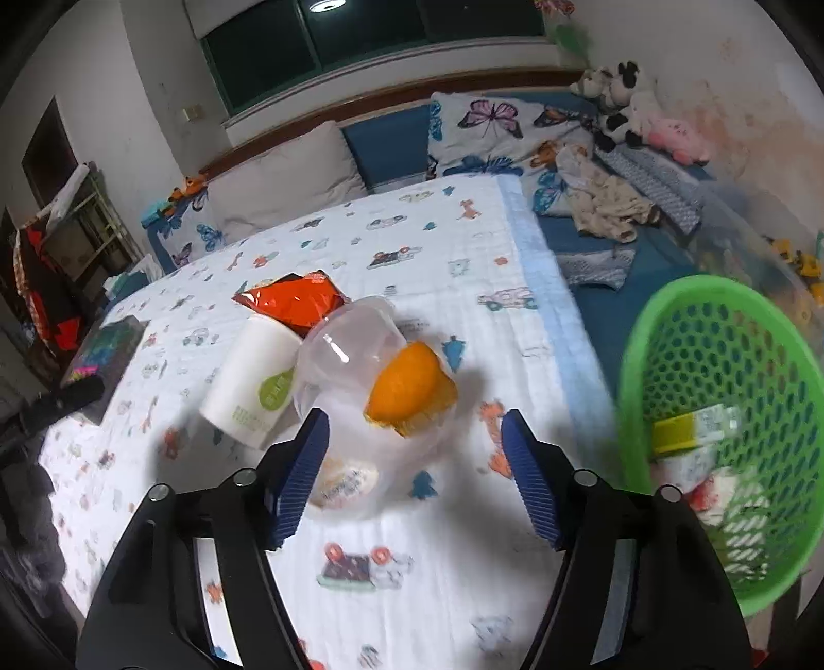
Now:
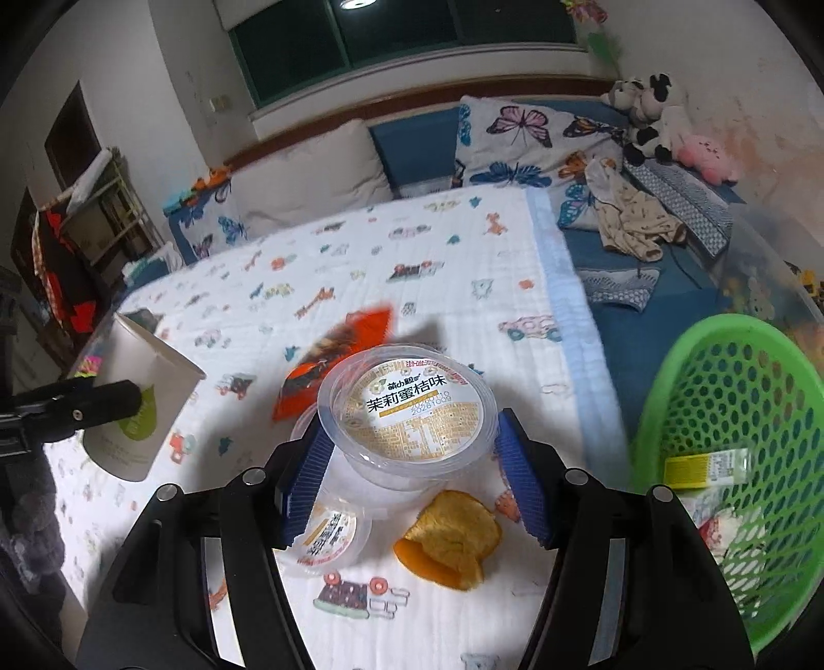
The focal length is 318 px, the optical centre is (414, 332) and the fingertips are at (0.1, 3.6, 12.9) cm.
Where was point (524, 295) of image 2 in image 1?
[499, 270]
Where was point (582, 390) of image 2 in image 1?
[561, 351]
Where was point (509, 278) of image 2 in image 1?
[485, 256]
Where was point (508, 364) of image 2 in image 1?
[488, 332]
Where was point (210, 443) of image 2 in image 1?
[203, 436]
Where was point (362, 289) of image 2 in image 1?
[344, 277]
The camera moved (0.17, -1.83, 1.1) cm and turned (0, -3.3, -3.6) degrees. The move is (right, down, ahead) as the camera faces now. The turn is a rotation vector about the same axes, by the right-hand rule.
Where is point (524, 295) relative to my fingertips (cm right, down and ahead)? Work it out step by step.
In image 1: (499, 270)
Lens distortion: small
With the camera's turn undone = (499, 270) rotated by (0, 3.3, 3.6) degrees = (523, 275)
Parallax in y = 275 - 295 = -20 px
Pixels from centre = 275 - 332 = -57 px
Depth = (focal length * move down - pixels from centre * move ahead) / parallax = (318 * (-1.83) - (-57) * 1.1) / (-20) = (-581.94 - (-62.7)) / (-20) = -519.24 / (-20) = 26.0 cm
Right of the camera: about 9.4 cm
Down from the camera: about -3.2 cm
Offset = (right, down, depth) - fingertips = (9.4, -3.2, 26.0) - (0.1, 3.6, 12.9) = (9.3, -6.8, 13.1) cm
Between the fingers? no
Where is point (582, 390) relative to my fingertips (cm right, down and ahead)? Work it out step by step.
In image 1: (561, 351)
Lens distortion: too large to triangulate
Depth: about 18.6 cm
Right of the camera: about 11.0 cm
Down from the camera: about 3.9 cm
Offset = (right, down, depth) - fingertips = (11.0, 3.9, 18.6) - (0.1, 3.6, 12.9) = (10.9, 0.3, 5.7) cm
Between the fingers? no
